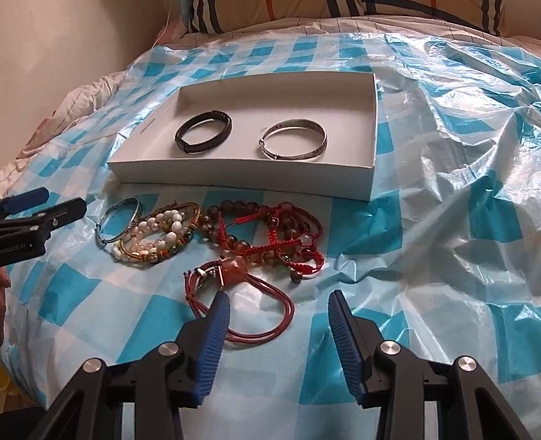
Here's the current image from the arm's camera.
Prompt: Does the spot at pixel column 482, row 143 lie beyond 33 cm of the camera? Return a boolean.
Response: False

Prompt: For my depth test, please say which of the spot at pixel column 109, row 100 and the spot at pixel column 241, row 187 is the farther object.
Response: The spot at pixel column 109, row 100.

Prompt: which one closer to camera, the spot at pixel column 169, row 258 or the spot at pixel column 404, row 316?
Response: The spot at pixel column 404, row 316.

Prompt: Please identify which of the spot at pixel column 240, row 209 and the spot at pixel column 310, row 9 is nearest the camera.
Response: The spot at pixel column 240, row 209.

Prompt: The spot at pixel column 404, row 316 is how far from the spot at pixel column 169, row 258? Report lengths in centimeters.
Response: Approx. 17 cm.

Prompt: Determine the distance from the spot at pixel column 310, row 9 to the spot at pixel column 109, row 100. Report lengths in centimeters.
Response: Approx. 69 cm.

